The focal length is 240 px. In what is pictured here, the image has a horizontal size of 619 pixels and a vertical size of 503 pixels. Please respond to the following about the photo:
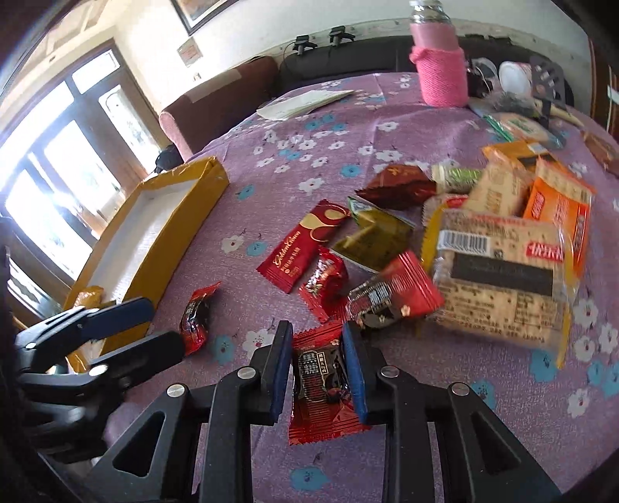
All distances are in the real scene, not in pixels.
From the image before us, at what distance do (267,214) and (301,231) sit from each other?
63 mm

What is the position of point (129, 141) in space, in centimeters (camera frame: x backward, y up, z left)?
(-206.2, 163.6, 244.8)

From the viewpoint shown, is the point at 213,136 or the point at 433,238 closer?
the point at 433,238

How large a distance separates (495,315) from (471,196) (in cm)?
9.2

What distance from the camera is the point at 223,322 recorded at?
0.168 metres

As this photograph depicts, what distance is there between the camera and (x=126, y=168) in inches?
84.93

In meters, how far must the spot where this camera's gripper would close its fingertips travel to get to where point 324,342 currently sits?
0.011

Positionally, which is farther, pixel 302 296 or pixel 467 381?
pixel 302 296

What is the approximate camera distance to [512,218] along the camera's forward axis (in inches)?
3.85

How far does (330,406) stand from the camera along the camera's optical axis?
0.096m

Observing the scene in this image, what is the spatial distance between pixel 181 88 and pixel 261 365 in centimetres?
317.5

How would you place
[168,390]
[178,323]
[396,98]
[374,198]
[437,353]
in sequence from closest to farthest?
[168,390] → [437,353] → [374,198] → [178,323] → [396,98]

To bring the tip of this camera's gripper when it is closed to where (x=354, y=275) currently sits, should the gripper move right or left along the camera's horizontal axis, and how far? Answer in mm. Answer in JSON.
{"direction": "right", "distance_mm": 25}

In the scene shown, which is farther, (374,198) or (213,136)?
(213,136)

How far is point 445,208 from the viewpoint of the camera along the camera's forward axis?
127 mm

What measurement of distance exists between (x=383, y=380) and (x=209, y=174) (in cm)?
28.6

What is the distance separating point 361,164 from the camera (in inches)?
8.99

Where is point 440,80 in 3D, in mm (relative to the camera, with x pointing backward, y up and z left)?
(-229, 268, -179)

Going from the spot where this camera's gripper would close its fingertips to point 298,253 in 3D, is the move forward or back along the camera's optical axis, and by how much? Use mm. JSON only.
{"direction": "forward", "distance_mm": 45}

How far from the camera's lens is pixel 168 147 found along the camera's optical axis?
1.547 m

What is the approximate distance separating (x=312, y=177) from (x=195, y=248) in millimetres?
150

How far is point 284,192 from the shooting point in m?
0.241

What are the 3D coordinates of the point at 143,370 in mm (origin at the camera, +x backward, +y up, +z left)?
(-78, -47, 78)

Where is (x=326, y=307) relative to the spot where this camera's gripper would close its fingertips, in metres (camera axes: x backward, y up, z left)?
(-0.012, 0.012, -0.005)

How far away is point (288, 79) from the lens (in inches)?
49.17

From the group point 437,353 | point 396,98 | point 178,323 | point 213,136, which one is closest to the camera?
point 437,353

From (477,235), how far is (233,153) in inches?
15.08
